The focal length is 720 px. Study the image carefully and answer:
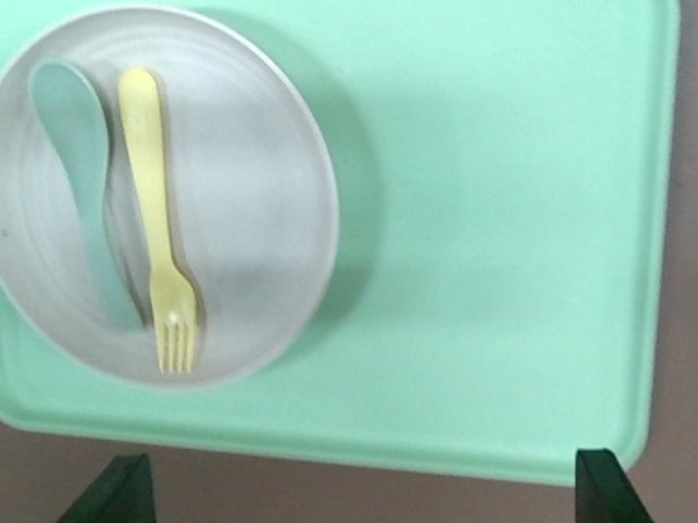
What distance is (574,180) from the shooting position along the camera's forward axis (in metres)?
0.333

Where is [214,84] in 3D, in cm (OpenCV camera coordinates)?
(-6.7, -9.0, 36.4)

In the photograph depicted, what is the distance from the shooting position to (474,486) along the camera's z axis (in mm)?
390

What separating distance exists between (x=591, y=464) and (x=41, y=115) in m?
0.328

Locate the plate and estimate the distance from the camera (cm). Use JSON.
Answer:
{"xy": [260, 201], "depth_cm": 37.4}

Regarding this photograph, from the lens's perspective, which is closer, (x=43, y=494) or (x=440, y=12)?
(x=440, y=12)

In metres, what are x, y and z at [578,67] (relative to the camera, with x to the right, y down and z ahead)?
(0.106, -0.090, 0.318)

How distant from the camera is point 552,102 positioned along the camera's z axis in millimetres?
326

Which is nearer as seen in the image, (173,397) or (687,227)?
(687,227)

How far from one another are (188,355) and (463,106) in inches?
7.78

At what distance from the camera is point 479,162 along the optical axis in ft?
1.124

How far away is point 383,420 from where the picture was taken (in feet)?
1.282

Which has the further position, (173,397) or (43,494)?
(43,494)

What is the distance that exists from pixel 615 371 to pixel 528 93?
5.67 inches

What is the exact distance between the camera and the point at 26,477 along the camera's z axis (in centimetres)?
46.4

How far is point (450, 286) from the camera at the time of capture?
1.189 ft

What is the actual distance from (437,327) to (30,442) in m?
0.261

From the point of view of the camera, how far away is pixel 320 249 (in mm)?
364
